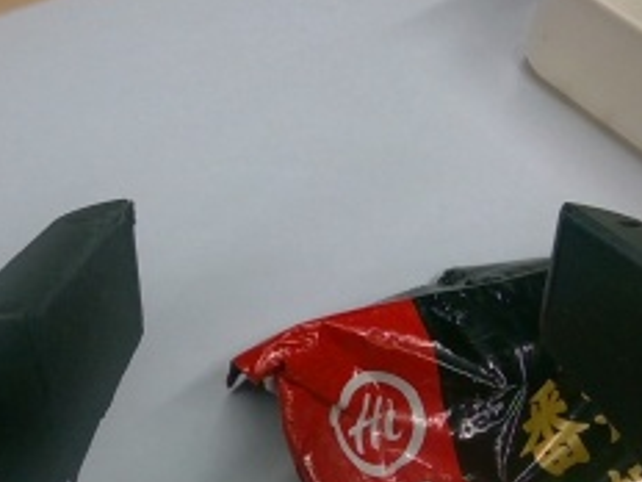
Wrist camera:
Of the point at (582, 4) and the red-and-black packet at (438, 447), which lies nearer to the camera?
Answer:
the red-and-black packet at (438, 447)
The white mat at (272, 114) is it farther from camera than the point at (153, 250)? True or false?
Answer:
true
please estimate depth for the point at (1, 383)
Measure in m. No need to be exact.
Answer:
approx. 0.07 m
What distance is there between the red-and-black packet at (438, 447) and the white mat at (272, 114) (m)? No need to be exact.
Answer:
approx. 0.15 m
Tell me the distance from the viewpoint to the point at (4, 319). Measure in m. No need to be exact.
Answer:
approx. 0.07 m
